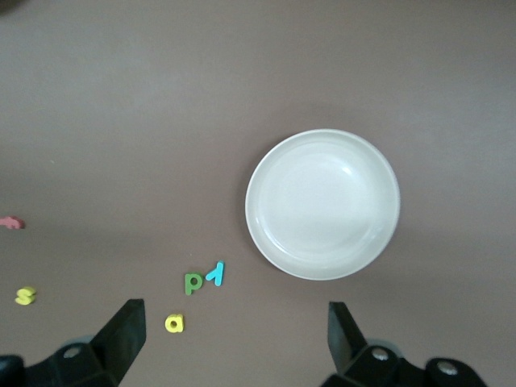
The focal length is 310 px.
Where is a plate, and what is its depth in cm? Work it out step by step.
Position in the image: (323, 195)
Edge pixels: (268, 259), (377, 150)
Size in the image = √((377 − 268)² + (259 − 150)²) = 154 px
Real size ≈ 19.8 cm
Distance from the camera = focal length × real size / size in the image = 310 × 19.8 / 154 = 39.9 cm
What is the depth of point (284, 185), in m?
0.420
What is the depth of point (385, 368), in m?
0.097
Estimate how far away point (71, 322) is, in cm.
45.9
